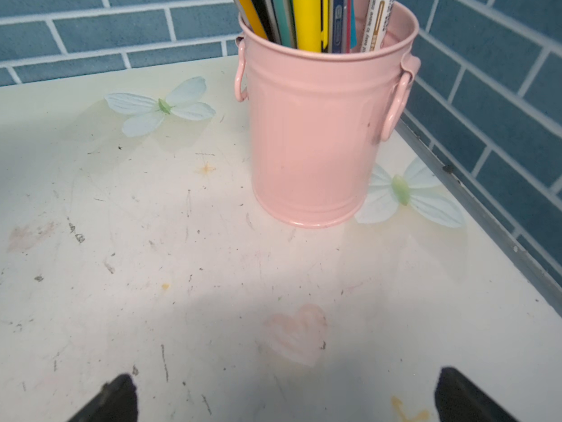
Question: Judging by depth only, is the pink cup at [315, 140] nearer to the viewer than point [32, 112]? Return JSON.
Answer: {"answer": true}

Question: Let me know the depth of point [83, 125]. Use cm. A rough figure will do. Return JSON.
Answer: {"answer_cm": 30}

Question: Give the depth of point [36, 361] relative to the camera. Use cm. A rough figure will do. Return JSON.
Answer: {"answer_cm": 16}

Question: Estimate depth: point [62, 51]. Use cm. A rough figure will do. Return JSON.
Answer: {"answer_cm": 36}

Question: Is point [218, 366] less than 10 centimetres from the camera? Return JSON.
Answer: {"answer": false}

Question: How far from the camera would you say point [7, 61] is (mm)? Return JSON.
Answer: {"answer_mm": 349}

